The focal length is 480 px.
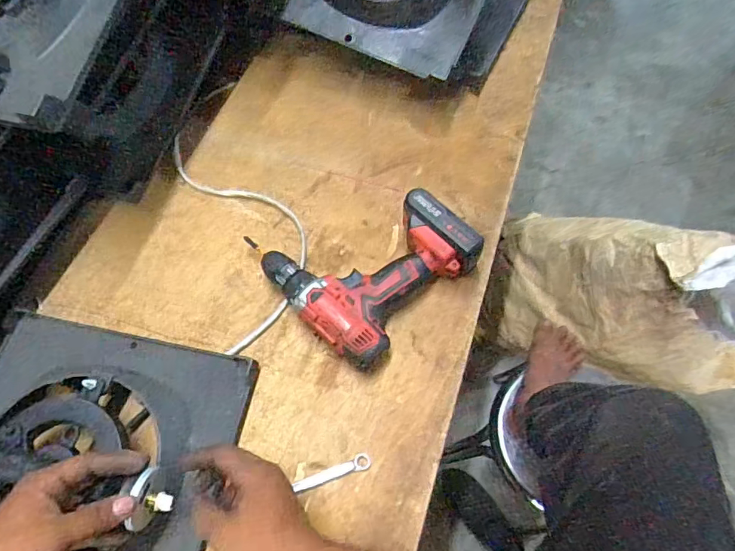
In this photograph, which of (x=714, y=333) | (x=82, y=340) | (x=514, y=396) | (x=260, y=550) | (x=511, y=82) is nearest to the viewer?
(x=260, y=550)

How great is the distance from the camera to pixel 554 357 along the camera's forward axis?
85.8cm

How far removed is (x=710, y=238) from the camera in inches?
31.53

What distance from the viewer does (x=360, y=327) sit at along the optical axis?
52.4cm

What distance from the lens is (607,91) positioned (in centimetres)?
168.0

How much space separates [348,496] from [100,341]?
1.083ft

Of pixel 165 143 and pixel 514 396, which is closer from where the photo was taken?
pixel 165 143

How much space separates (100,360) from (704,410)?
1502 mm

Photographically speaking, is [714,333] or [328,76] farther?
[714,333]

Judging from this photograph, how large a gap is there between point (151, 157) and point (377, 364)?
1.318 feet

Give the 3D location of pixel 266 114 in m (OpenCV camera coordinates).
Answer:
(-0.146, -0.233, 0.693)

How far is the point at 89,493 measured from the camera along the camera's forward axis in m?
0.415

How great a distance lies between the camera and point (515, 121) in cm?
68.3

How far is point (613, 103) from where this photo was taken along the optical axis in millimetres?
1668

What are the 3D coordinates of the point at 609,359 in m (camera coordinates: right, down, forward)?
(0.495, 0.172, 0.978)

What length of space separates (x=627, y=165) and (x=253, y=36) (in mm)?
1364

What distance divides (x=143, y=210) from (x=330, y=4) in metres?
0.372

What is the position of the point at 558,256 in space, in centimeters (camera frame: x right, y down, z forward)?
(41.9, -4.1, 105.0)

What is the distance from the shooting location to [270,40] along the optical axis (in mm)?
734

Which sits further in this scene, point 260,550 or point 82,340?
point 82,340

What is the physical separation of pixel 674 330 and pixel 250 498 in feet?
2.516

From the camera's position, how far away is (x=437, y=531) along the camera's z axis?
1.262 metres

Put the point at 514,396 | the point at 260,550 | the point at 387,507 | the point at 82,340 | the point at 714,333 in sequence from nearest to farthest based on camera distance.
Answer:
the point at 260,550, the point at 387,507, the point at 82,340, the point at 514,396, the point at 714,333
